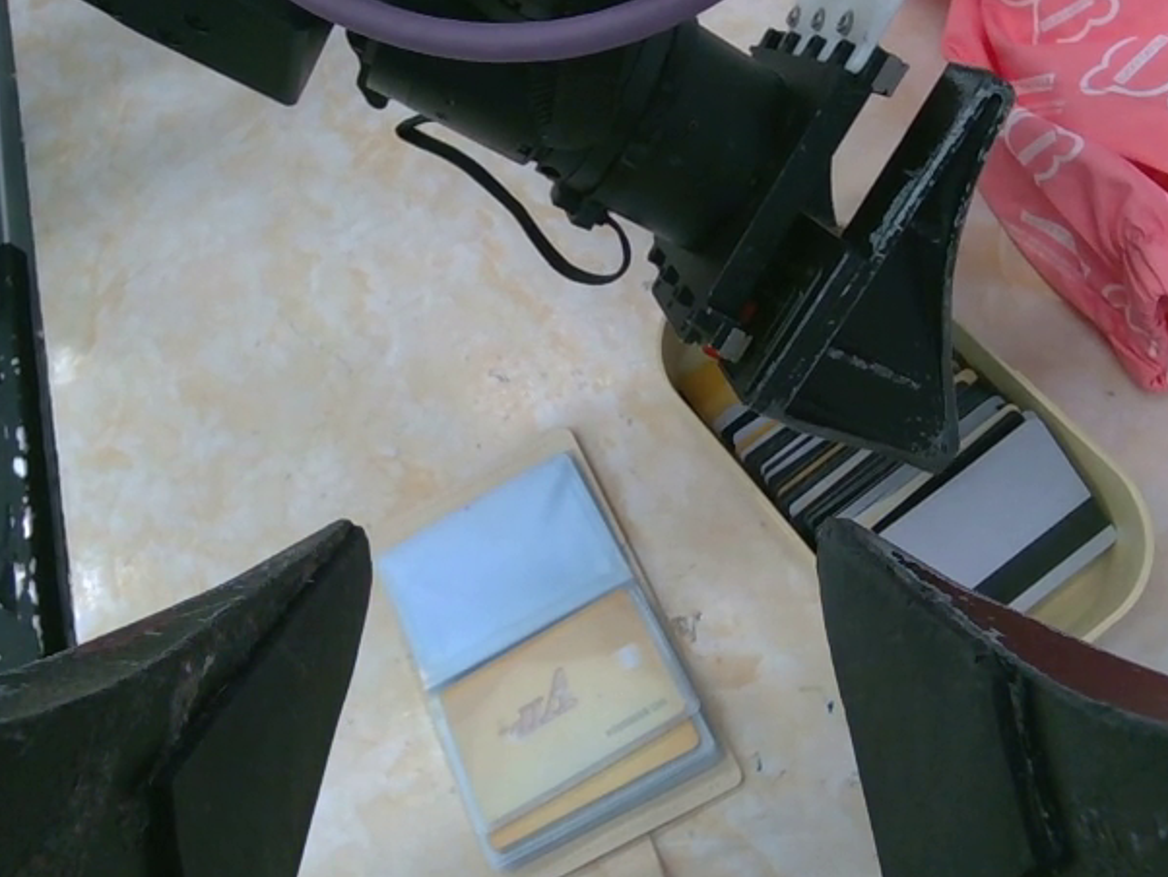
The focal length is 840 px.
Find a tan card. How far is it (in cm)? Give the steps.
Location: (555, 709)
Opposite edges: (460, 764), (659, 650)
Size in the image = sqrt((659 - 460)^2 + (764 - 650)^2) = 229 px
Physical size: about 8.7 cm
Distance from the camera = focal length * physical size / size in the image = 840 * 8.7 / 229 = 31.9 cm
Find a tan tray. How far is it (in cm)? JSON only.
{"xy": [1097, 594], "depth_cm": 29.2}
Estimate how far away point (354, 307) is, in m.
0.419
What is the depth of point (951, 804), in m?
0.094
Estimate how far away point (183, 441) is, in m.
0.412
